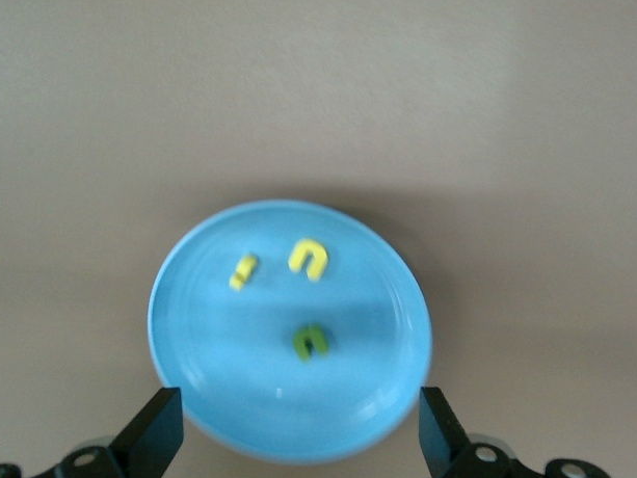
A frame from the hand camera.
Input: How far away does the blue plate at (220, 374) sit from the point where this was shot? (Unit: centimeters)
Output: 30.9
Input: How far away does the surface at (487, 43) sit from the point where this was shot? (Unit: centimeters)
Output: 24.3
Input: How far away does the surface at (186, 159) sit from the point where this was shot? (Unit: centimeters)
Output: 27.9
